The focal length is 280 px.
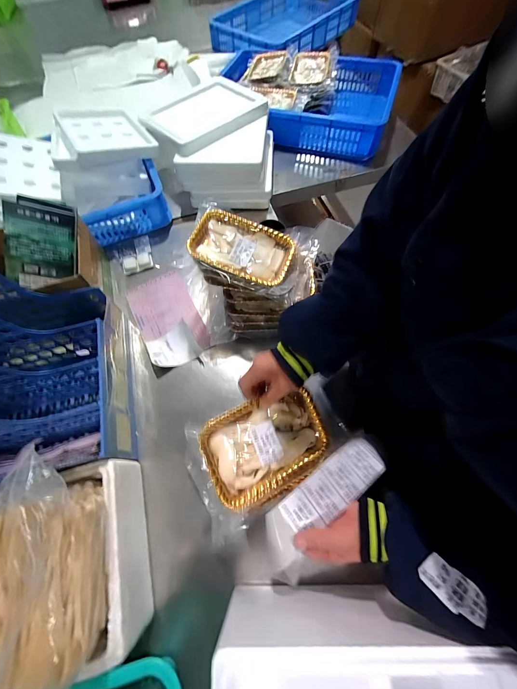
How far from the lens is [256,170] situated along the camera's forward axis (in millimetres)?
672

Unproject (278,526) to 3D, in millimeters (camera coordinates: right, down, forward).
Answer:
(26, 247, 388)

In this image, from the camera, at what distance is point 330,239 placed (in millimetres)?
1290

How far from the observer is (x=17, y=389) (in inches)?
18.86

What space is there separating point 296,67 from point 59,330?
1.049 metres

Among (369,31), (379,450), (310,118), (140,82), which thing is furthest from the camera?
(369,31)

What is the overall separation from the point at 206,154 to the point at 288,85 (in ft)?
1.365

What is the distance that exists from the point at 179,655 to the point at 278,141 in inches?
46.25

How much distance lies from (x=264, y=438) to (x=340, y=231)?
113.8 centimetres

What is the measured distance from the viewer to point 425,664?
27.5 cm

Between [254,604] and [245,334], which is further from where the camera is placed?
[245,334]

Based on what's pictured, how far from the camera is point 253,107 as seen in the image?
2.298ft

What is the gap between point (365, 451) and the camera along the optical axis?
1.486 feet

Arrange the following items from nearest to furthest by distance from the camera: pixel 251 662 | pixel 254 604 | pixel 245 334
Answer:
pixel 251 662, pixel 254 604, pixel 245 334

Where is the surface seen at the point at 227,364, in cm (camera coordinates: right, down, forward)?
(-6.7, 4.1, 59.1)

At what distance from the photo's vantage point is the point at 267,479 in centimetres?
41.5

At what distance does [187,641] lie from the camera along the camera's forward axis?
1.426 feet

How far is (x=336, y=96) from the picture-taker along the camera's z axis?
89.6 cm

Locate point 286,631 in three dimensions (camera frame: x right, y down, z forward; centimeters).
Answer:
(2.9, 30.5, 30.9)

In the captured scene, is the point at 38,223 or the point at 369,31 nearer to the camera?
the point at 38,223

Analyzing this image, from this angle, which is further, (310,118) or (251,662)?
(310,118)

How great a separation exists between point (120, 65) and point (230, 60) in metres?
0.440

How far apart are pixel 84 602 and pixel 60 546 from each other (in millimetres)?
61
